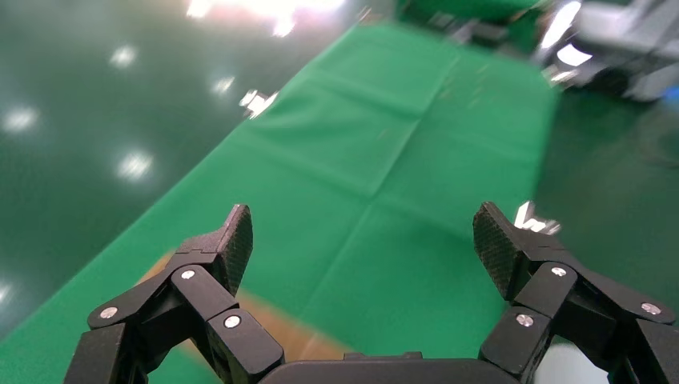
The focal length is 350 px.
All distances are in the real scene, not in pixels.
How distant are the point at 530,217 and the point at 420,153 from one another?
254 mm

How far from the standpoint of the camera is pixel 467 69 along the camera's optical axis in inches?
38.98

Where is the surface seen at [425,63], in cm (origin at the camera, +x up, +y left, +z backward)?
(37.7, -24.2, -98.5)

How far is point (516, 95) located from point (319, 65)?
537 millimetres

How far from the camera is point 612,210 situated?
0.729 metres

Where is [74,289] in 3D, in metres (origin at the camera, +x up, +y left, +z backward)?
(-0.136, 0.387, -0.503)

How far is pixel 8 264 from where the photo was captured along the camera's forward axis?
0.520m

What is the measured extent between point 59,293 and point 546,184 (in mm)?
902

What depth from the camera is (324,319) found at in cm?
52.4

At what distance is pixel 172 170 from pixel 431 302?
0.532 m

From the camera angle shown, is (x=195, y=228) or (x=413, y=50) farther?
(x=413, y=50)

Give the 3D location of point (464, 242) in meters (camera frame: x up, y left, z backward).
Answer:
(-0.085, -0.225, -0.633)

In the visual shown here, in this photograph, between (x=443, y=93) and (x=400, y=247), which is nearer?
(x=400, y=247)

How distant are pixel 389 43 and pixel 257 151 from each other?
58.2 cm

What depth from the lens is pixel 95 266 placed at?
527mm

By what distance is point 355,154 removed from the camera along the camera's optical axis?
2.439 feet

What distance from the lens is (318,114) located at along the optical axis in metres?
0.809

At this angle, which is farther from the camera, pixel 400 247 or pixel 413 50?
pixel 413 50

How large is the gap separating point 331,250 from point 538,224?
0.414 metres

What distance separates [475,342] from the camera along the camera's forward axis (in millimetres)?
528

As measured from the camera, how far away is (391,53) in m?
1.006
